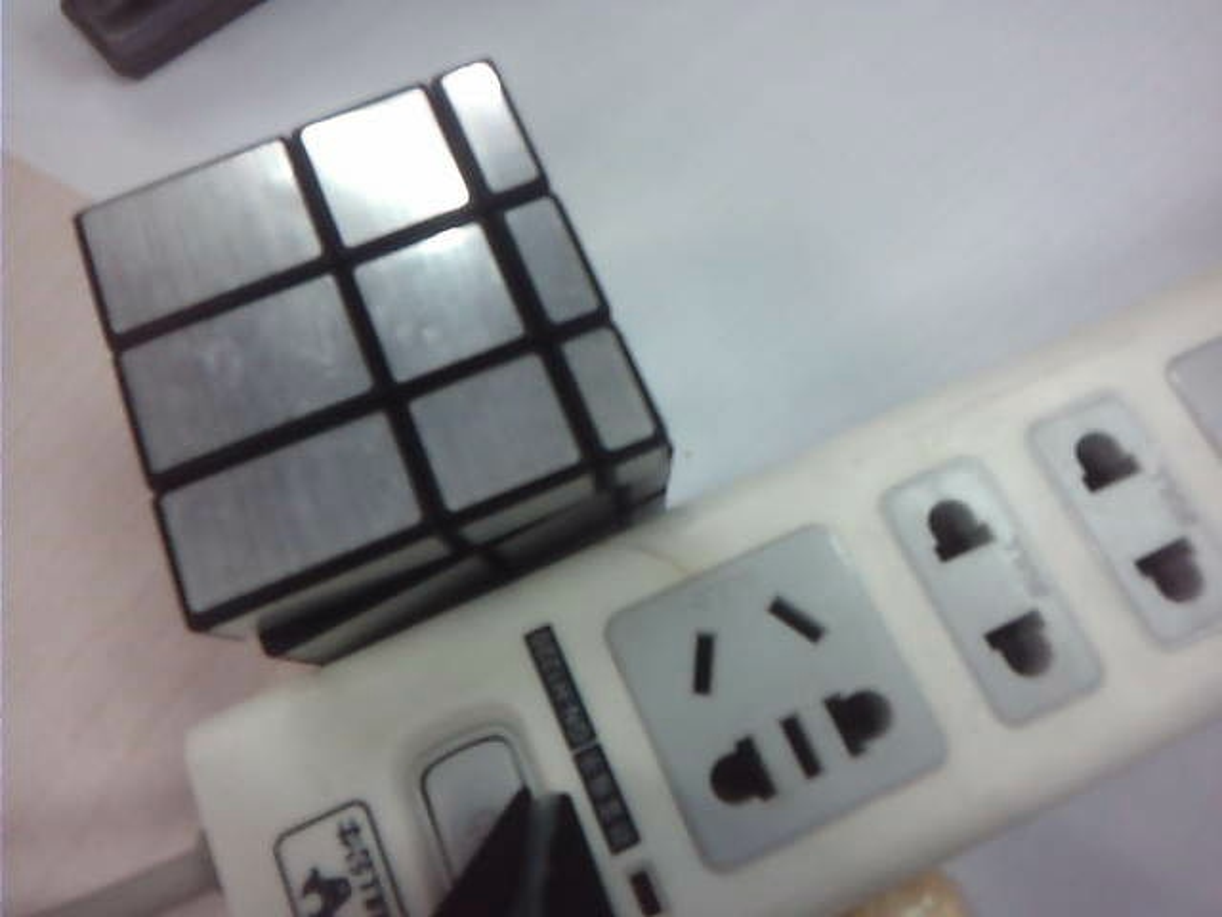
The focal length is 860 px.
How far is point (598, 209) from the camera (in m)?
0.172
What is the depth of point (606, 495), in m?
0.110
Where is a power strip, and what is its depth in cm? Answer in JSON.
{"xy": [842, 667], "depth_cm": 11.3}
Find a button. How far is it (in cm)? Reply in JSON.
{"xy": [472, 782], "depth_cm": 10.9}
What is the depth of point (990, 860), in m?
0.138
